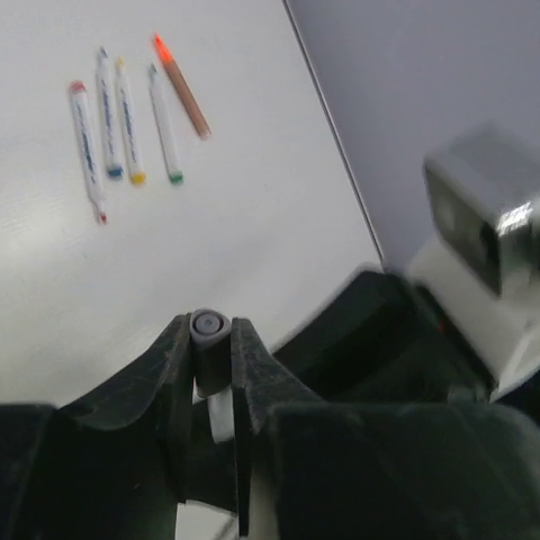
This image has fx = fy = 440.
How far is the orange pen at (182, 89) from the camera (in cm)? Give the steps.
Actual span ≈ 10.7 cm
Edges: (154, 35), (207, 137)
Span in pixels = √((207 − 154)² + (137 − 35)²) = 115 px
Distance = focal length × actual span / span in pixels = 440 × 10.7 / 115 = 40.9 cm
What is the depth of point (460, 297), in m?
0.158
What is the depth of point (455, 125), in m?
0.599
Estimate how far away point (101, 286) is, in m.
0.339
